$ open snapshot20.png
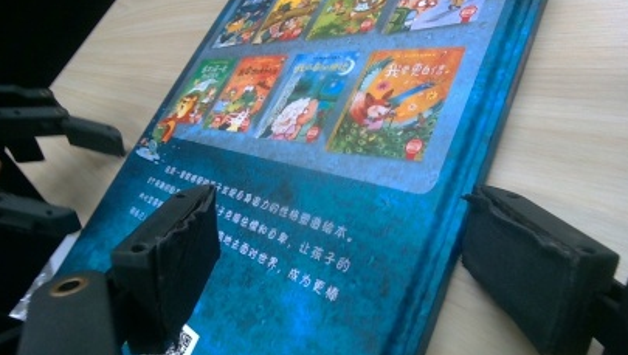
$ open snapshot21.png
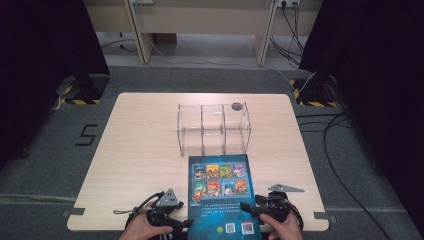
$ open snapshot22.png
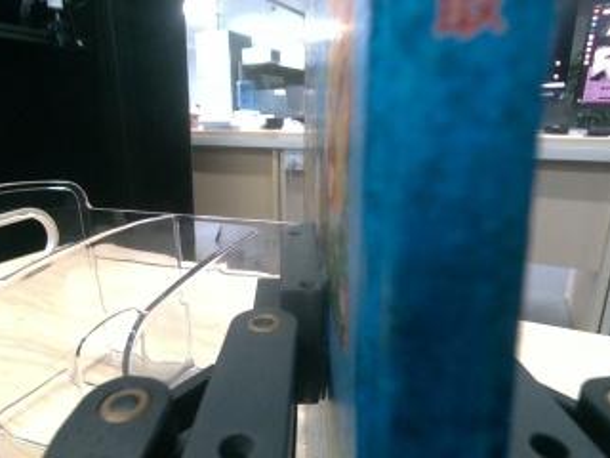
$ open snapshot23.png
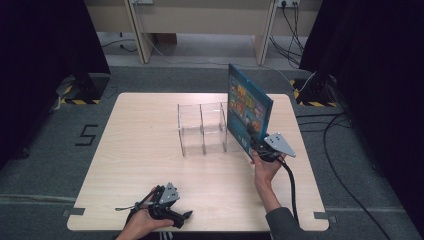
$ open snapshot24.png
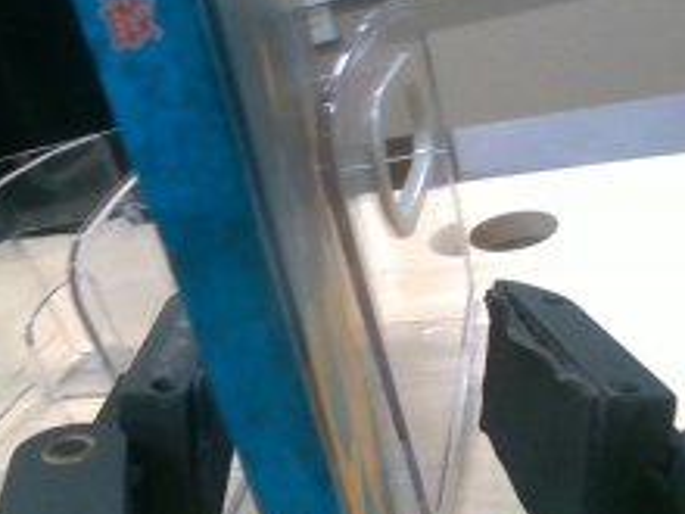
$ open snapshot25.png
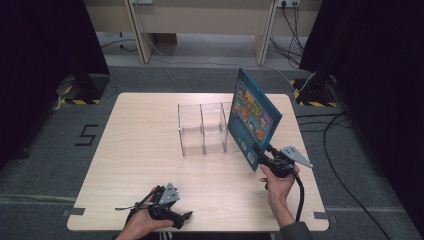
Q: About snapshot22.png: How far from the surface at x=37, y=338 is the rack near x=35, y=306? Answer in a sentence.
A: The actual distance between the rack near x=35, y=306 and the surface at x=37, y=338 is close to 0.017 m.
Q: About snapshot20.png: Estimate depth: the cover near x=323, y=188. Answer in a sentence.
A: The z-distance from the camera to the cover near x=323, y=188 is 0.142 m.
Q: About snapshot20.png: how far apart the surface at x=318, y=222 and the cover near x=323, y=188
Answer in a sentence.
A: The vector from the surface at x=318, y=222 to the cover near x=323, y=188 has a length of 0.015 m.
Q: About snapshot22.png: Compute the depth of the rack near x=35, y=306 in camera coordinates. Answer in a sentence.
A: The z-distance from the camera to the rack near x=35, y=306 is 0.195 m.
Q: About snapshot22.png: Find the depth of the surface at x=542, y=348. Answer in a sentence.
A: From the lens, the surface at x=542, y=348 is about 0.349 m away.
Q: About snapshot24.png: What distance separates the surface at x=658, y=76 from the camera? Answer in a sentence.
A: The surface at x=658, y=76 sits 1.440 m from the camera.
